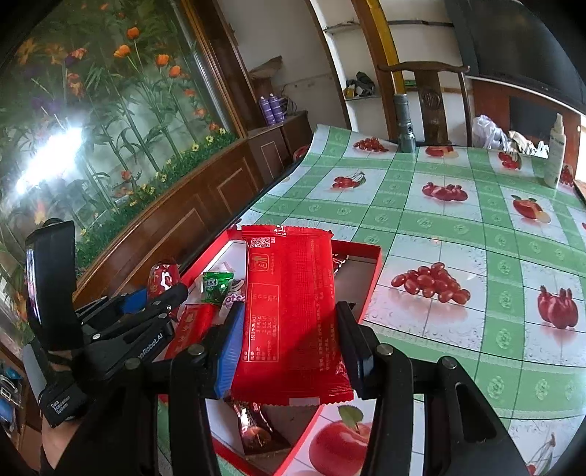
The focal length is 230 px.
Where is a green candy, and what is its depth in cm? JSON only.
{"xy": [216, 286], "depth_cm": 28.1}
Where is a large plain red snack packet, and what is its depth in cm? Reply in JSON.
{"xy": [289, 311], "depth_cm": 10.9}
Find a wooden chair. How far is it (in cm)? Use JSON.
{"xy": [432, 99], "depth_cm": 70.7}
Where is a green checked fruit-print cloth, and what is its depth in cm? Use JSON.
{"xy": [458, 227], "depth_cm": 25.7}
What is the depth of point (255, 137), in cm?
130.3
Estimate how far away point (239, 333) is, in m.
0.094
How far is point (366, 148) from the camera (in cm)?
53.1
